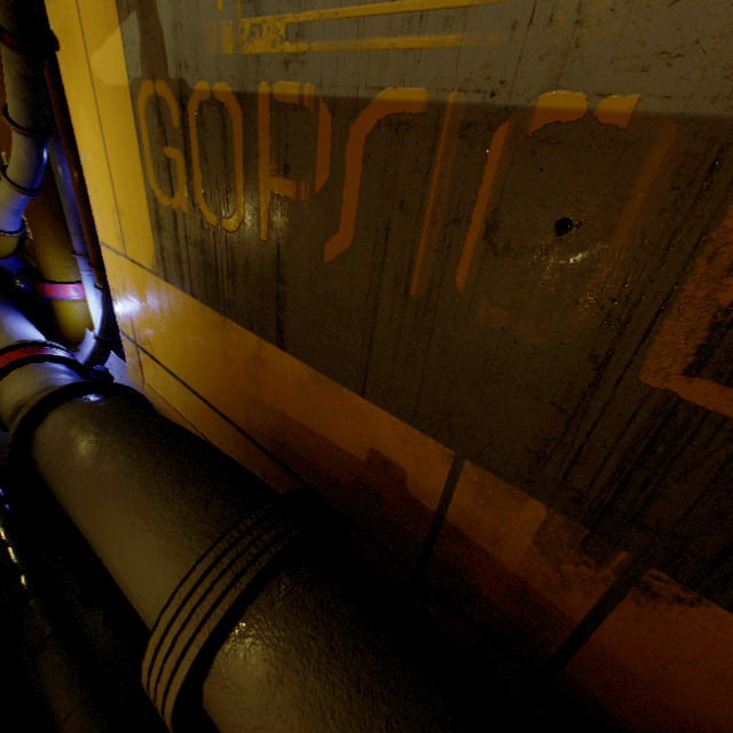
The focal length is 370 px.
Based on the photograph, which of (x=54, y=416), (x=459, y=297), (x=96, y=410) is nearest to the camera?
(x=459, y=297)

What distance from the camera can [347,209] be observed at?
175 cm

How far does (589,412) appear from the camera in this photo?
135 centimetres

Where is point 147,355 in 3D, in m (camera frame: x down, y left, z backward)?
(-0.12, 2.49, -4.16)

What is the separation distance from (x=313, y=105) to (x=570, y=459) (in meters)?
1.90

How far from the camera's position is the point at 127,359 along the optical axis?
183 inches

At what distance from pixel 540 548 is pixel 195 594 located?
4.73 ft

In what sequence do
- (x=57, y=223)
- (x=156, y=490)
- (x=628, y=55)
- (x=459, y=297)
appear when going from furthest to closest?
(x=57, y=223) → (x=156, y=490) → (x=459, y=297) → (x=628, y=55)

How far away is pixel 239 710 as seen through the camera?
3.93 feet

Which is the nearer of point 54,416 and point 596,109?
point 596,109

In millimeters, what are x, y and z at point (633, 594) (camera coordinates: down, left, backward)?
(913, -1068, -1464)

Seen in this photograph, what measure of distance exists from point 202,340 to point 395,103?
8.03ft

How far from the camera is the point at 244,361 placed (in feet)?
9.25

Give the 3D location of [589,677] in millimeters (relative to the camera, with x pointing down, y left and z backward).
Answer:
(1466, -1050, -1728)

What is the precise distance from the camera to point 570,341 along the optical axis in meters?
1.31

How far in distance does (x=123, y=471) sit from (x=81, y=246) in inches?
168

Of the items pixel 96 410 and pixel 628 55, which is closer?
pixel 628 55

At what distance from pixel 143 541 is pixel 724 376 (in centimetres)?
218

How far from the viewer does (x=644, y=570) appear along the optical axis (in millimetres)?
1407

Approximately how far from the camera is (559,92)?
111 centimetres

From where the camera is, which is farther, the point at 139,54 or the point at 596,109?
the point at 139,54

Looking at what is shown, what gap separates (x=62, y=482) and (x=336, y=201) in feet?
7.04

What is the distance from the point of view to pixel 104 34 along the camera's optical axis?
2.60 m
